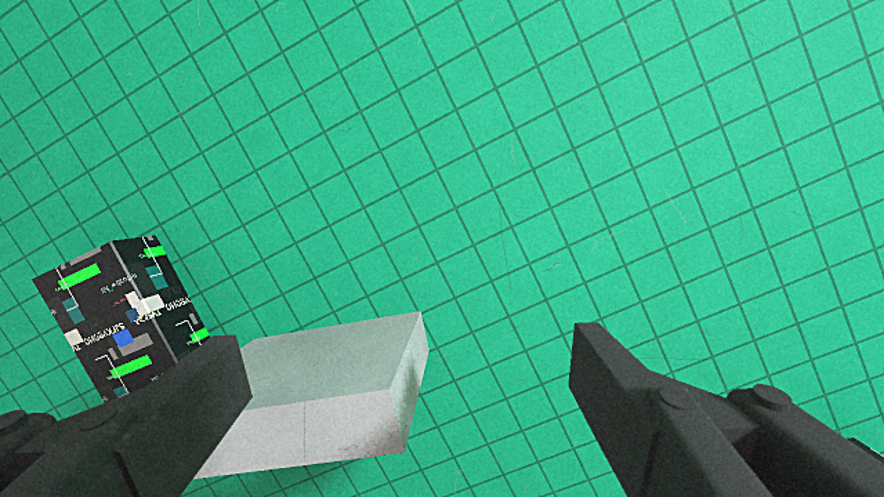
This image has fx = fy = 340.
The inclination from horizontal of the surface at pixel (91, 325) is 0 deg.
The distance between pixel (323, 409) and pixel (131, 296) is 13.1 cm.
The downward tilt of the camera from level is 80 deg.
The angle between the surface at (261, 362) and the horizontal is 90 deg.
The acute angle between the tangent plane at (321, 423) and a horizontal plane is 0 deg.
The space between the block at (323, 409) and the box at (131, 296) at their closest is 2.3 cm.
